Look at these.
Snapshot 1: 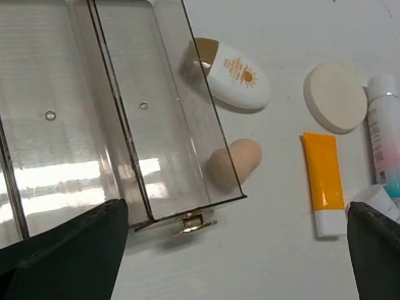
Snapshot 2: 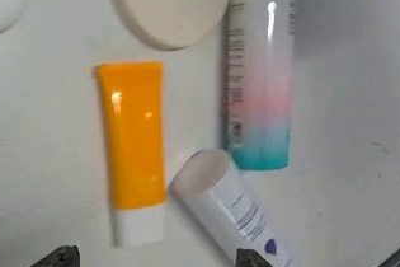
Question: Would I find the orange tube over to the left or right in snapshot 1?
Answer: right

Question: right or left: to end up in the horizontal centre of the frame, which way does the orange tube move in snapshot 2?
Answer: right

